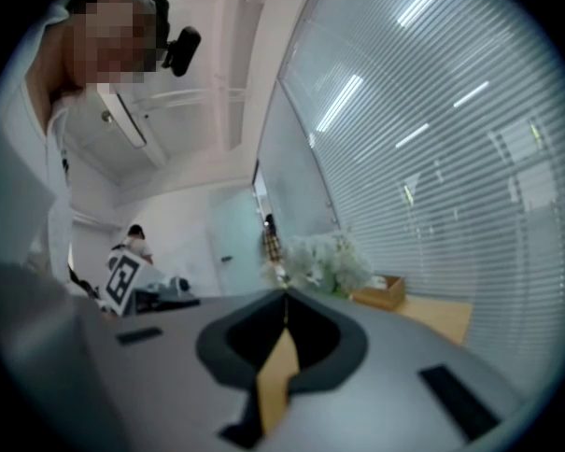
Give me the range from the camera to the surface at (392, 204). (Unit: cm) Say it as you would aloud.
forty-three centimetres
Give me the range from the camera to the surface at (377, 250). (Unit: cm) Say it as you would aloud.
fifty-three centimetres
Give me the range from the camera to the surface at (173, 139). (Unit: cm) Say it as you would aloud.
two hundred five centimetres
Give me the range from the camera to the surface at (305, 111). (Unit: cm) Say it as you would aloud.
seventy-one centimetres
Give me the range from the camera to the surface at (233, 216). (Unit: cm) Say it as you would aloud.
two hundred forty-three centimetres
